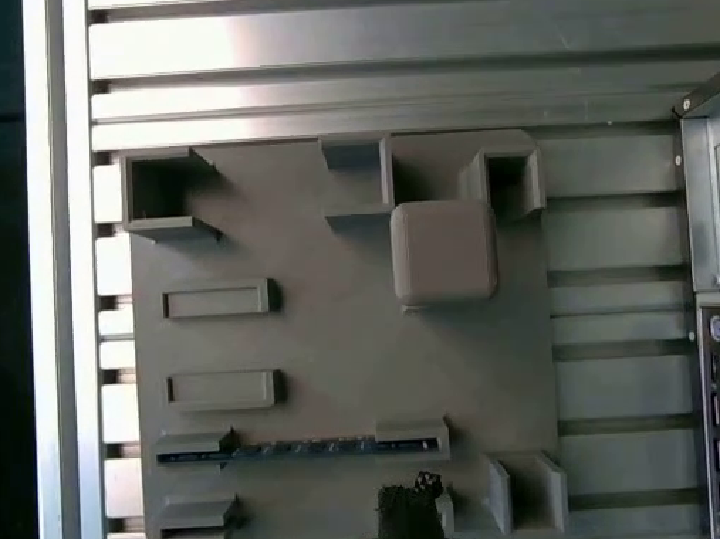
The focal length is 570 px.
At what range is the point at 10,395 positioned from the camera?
108.1cm

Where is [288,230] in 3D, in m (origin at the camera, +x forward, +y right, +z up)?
(0.295, -0.037, 0.020)

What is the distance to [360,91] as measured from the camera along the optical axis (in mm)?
306

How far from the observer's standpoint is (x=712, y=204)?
0.929 ft

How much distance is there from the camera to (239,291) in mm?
284

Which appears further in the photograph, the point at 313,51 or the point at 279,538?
the point at 313,51

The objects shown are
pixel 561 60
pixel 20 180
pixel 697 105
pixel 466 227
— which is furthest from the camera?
pixel 20 180

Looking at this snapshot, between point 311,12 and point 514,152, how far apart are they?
5.53 inches

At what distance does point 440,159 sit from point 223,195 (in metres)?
0.12

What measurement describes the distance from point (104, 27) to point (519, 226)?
0.25 m

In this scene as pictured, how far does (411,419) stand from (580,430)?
0.09 meters

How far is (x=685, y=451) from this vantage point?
0.29m

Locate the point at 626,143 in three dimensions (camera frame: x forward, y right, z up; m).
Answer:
(0.300, 0.144, 0.067)

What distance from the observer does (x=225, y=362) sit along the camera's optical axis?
292mm

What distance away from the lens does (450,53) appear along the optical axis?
306mm

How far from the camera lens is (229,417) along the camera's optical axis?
0.29m

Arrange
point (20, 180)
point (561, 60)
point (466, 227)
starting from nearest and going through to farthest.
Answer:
point (466, 227) → point (561, 60) → point (20, 180)

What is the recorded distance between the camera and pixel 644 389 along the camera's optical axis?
0.29m

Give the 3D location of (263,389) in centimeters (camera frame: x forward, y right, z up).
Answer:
(28.0, -4.8, -6.0)

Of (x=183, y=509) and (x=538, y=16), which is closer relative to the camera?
(x=183, y=509)

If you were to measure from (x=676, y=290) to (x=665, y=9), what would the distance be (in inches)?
6.03

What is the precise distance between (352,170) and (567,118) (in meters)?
0.12

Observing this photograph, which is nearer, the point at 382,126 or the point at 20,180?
the point at 382,126
